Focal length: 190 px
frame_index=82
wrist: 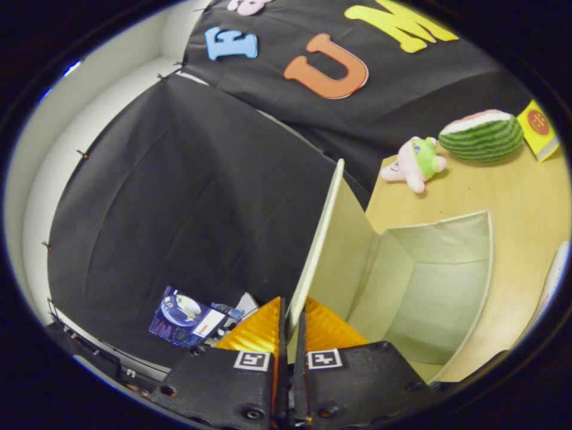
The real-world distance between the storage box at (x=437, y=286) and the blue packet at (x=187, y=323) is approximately 42.4 inches.
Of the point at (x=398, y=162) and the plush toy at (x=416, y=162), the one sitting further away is the point at (x=398, y=162).
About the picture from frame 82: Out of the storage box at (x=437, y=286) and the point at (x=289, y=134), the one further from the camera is the point at (x=289, y=134).
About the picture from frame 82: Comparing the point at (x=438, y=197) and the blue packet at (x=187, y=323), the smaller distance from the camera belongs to the point at (x=438, y=197).
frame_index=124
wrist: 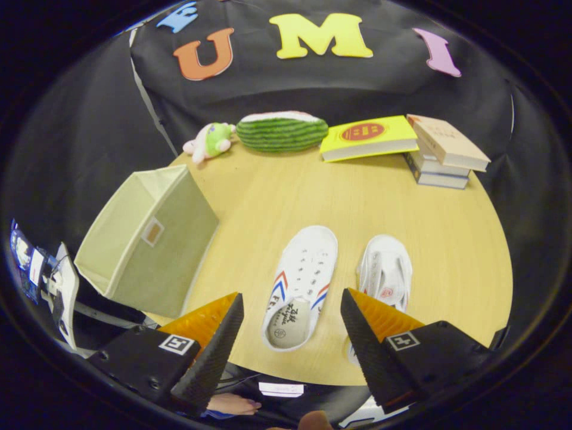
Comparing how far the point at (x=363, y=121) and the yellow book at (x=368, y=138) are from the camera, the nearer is the yellow book at (x=368, y=138).
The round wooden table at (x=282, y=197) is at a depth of 18.0 inches.
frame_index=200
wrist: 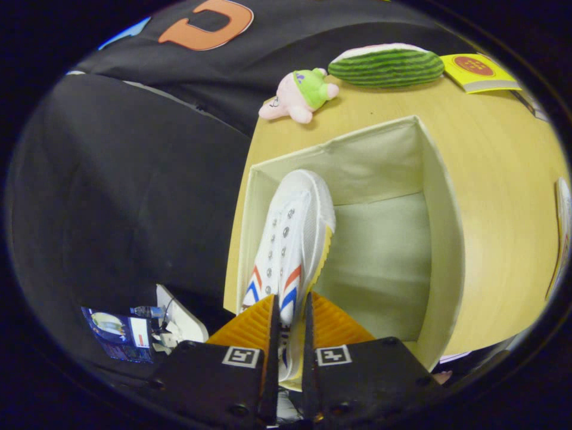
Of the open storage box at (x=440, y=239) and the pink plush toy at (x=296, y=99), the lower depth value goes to the open storage box.
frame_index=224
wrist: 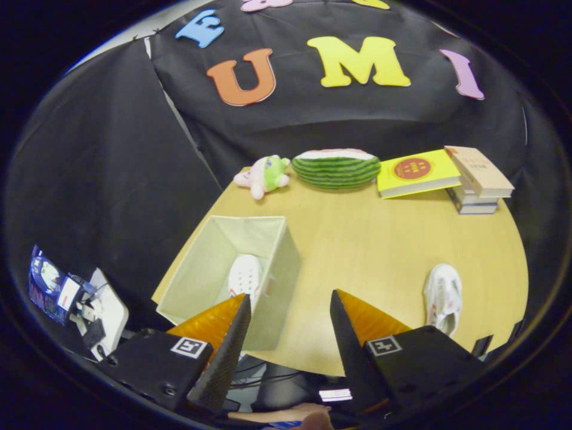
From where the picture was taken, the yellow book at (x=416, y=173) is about 19.1 inches away.
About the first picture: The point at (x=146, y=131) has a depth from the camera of 28.3 inches.
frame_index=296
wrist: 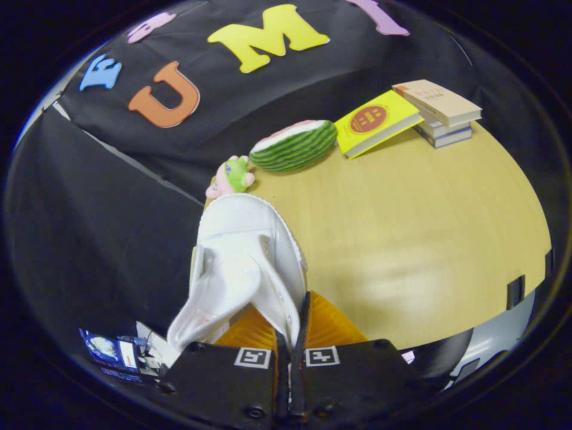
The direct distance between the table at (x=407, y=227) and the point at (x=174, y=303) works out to 47.7 inches.
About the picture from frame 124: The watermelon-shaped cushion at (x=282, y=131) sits 19.7 inches from the camera.
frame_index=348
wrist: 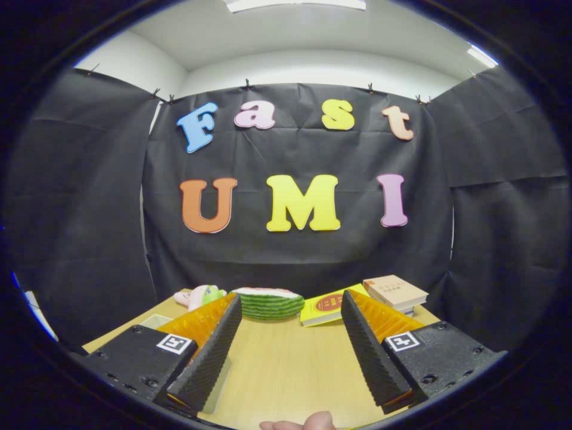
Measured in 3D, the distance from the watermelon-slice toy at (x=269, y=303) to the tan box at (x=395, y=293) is 18.9 inches.
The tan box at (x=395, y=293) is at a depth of 23.2 inches.
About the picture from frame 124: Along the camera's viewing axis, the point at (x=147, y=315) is 9.9 inches out.
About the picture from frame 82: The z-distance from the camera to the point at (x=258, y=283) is 39.0 inches.
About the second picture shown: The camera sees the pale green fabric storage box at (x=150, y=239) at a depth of 9.1 inches.
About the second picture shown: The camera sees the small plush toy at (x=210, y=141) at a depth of 22.7 inches.
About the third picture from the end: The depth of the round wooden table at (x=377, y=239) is 17.9 inches.
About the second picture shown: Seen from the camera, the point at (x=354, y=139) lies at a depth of 19.0 inches.
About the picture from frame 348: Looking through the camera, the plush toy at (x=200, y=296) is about 24.6 inches away.
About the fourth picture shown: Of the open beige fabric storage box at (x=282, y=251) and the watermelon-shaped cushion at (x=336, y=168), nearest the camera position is the open beige fabric storage box.
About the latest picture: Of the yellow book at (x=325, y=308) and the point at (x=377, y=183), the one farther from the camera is the point at (x=377, y=183).
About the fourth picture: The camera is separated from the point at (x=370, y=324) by 3.5 inches.
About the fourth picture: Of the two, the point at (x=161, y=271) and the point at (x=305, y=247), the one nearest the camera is the point at (x=305, y=247).
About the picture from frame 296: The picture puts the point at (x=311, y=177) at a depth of 23.0 inches.
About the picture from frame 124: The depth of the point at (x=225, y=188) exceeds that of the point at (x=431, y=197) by 5.3 inches.
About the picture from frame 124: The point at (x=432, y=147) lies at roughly 14.3 inches from the camera.
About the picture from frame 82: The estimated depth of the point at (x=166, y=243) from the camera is 32.8 inches.
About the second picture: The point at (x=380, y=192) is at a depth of 16.7 inches.
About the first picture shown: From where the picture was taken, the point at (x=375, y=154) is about 31.9 inches away.
